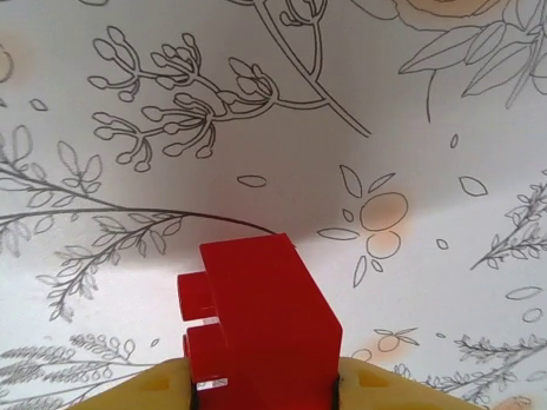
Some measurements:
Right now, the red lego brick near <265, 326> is 0.8 in from the gripper tips.
